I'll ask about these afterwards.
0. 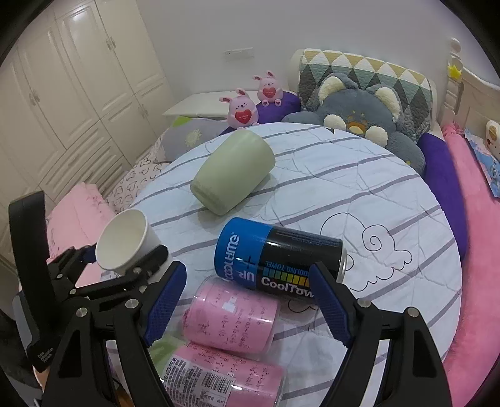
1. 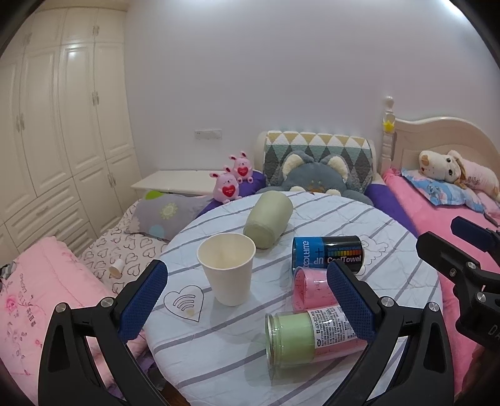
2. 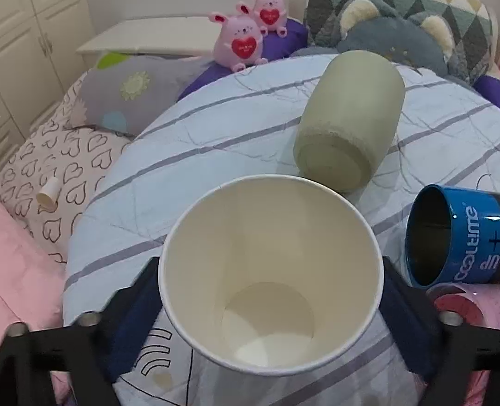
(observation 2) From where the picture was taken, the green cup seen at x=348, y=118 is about 17.0 cm away.
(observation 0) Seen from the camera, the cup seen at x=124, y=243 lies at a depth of 19.0 cm.
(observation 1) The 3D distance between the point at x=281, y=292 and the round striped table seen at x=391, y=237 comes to 27.5 cm.
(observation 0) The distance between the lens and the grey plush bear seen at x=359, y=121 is 58.5 cm.
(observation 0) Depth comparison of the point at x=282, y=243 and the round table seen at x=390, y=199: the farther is the round table seen at x=390, y=199.
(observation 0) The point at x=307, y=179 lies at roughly 26.6 cm from the camera.
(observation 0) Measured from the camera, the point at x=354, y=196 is 23.0 cm away.
